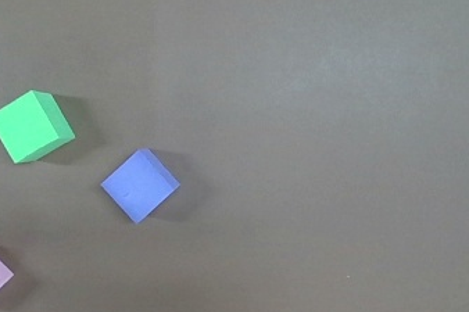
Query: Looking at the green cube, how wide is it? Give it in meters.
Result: About 0.074 m.
